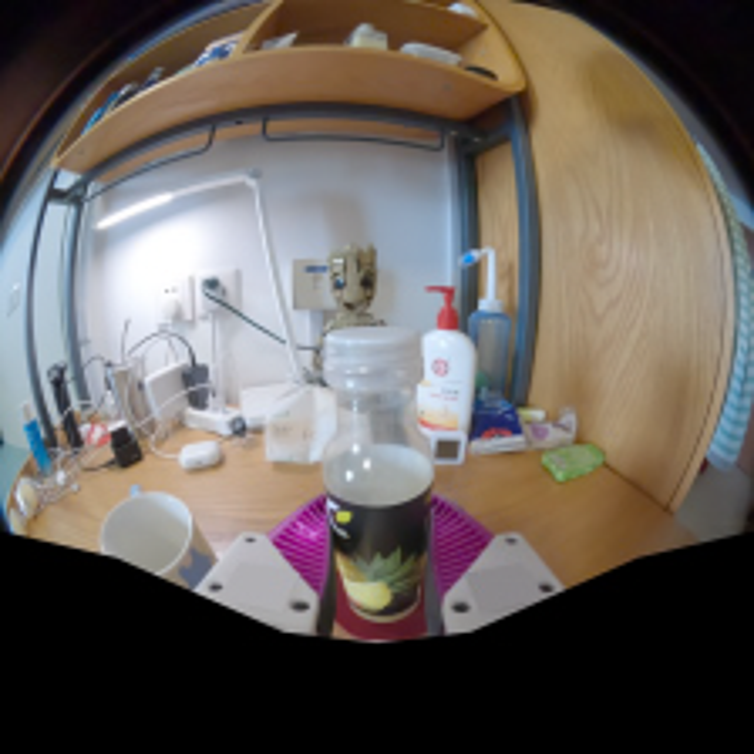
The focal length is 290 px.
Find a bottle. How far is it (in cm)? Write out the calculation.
Position in the image: (378, 469)
Endpoints: (324, 474), (432, 474)
Size in the image = 432 - 324 = 108 px
Real size: about 3.9 cm
Depth = focal length * real size / size in the image = 290 * 3.9 / 108 = 10.5 cm
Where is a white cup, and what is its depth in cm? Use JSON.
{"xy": [156, 533], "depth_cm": 14.3}
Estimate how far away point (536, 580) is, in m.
0.062
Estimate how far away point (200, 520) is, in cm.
22.8
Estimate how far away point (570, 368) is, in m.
0.353
